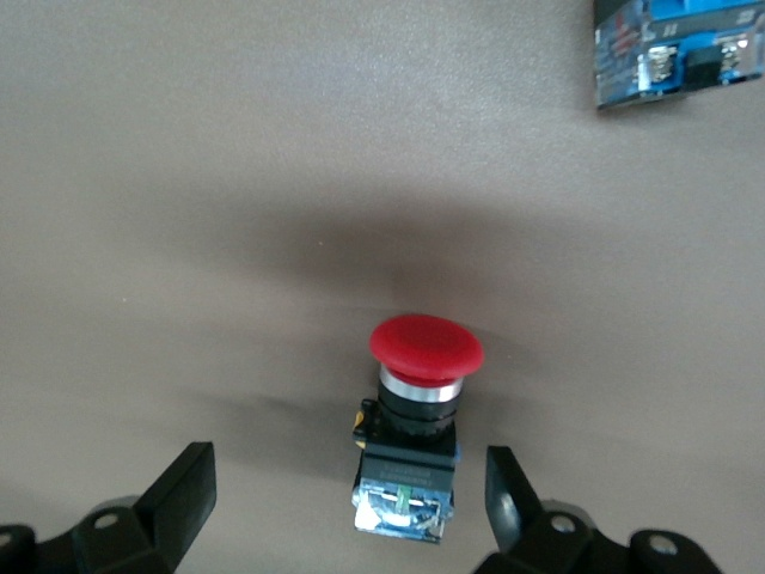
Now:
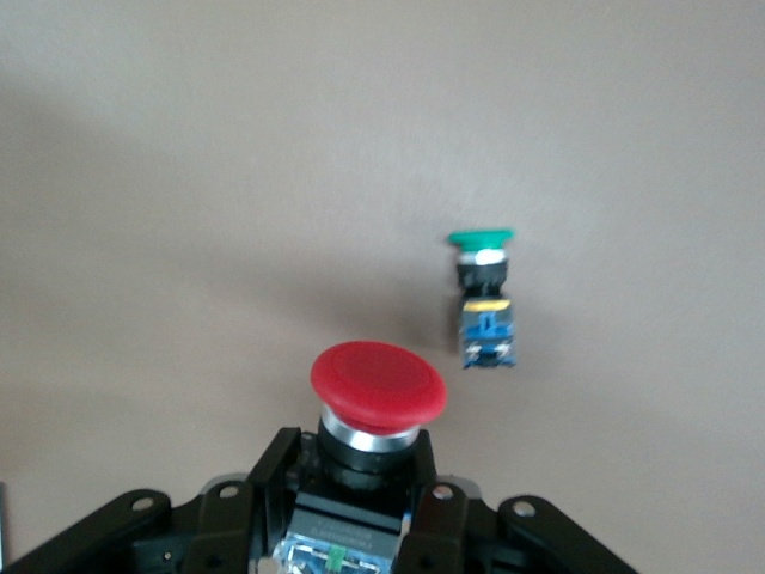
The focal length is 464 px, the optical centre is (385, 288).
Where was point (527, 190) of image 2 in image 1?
out of view
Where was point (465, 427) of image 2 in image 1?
[606, 256]
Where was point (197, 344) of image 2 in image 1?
[100, 149]
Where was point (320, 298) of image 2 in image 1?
[317, 22]
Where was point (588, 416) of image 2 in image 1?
out of view
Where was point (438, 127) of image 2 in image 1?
out of view
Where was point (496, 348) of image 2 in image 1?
[722, 41]
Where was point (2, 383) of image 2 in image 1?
out of view
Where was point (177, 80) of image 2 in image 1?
out of view
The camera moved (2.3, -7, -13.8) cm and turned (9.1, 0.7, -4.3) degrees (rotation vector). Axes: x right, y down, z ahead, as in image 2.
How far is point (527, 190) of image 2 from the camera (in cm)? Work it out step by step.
Same point in image 1: out of view, so can't triangulate
Estimated depth ≈ 28.1 cm
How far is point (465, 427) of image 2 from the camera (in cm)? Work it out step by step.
Same point in image 1: (606, 256)
Lens distortion: small
Corrected for the turn = (606, 256) rotated by (-9.1, -0.7, 4.3) degrees = (599, 346)
Shift in x = 599 − 465 = 134 px
Pixels from centre = 599 − 385 = 214 px
Depth = (focal length × move right − pixels from centre × move ahead) / shift = (464 × 2.3 − 214 × (-13.8)) / 134 = (1067.2 − (-2953.2)) / 134 = 4020.4 / 134 = 30.0 cm
